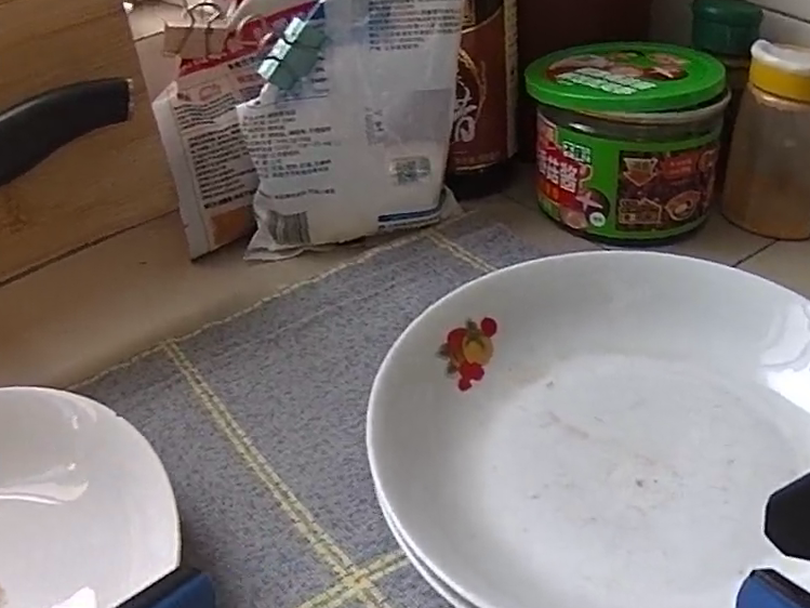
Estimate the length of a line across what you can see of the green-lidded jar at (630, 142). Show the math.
Physical size ≈ 9.1 cm
Edges: (536, 142), (719, 142)
Size in the image = 719 − 536 = 183 px
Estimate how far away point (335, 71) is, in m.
0.357
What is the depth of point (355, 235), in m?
0.393
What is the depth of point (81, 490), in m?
0.253
